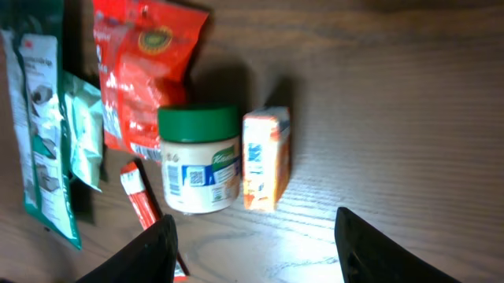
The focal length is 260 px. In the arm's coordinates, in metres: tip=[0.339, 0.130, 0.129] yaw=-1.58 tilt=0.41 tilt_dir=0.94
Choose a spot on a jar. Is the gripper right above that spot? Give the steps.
Jar: pixel (198, 128)
Going straight down, the gripper lands at: (303, 150)
Error right in the image ≈ -0.067 m
Error up in the image ≈ 0.025 m
Image right, in the arm's axes = (cos(yaw), sin(yaw)) = (cos(-1.58), sin(-1.58)) = (-0.009, -1.000)
Image up, in the arm's axes = (-sin(yaw), cos(yaw)) = (1.000, -0.009)
Move = error right × image right + error up × image up = -0.067 × (-0.009, -1.000) + 0.025 × (1.000, -0.009) = (0.026, 0.067) m
Target = tip + move = (0.339, 0.130) + (0.026, 0.067) = (0.365, 0.197) m
Length of the move = √(0.026² + 0.067²) = 0.072 m
Lined up (within 0.02 m)? 0.072 ≥ 0.02, so no
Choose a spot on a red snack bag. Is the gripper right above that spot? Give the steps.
Red snack bag: pixel (146, 31)
Going straight down, the gripper lands at: (303, 150)
Error right in the image ≈ -0.132 m
Error up in the image ≈ 0.103 m
Image right, in the arm's axes = (cos(yaw), sin(yaw)) = (cos(-1.58), sin(-1.58)) = (-0.009, -1.000)
Image up, in the arm's axes = (-sin(yaw), cos(yaw)) = (1.000, -0.009)
Move = error right × image right + error up × image up = -0.132 × (-0.009, -1.000) + 0.103 × (1.000, -0.009) = (0.104, 0.131) m
Target = tip + move = (0.339, 0.130) + (0.104, 0.131) = (0.443, 0.261) m
Length of the move = √(0.104² + 0.131²) = 0.167 m
Lined up (within 0.02 m)? 0.167 ≥ 0.02, so no
